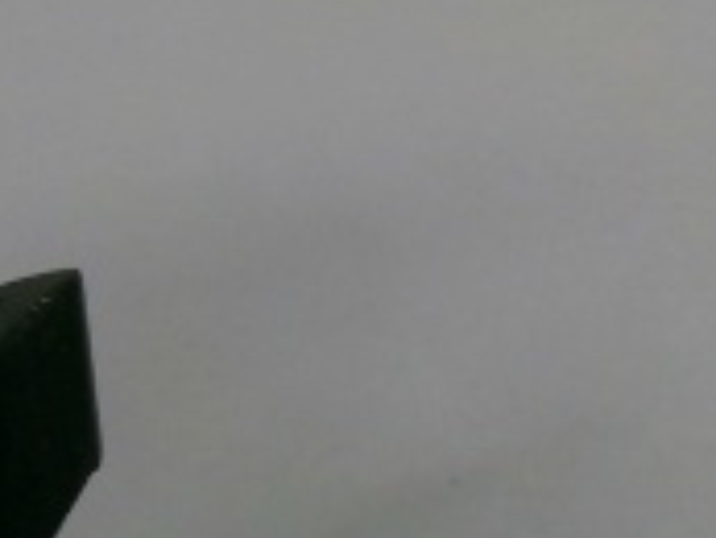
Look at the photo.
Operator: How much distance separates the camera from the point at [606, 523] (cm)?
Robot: 14.9 cm
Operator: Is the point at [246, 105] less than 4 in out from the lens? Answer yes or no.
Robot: No
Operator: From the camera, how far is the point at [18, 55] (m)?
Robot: 0.209 m
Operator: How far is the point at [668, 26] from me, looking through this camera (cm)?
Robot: 24.6 cm
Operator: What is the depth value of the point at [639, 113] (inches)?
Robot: 8.6 in
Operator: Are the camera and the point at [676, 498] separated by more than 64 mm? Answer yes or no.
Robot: Yes
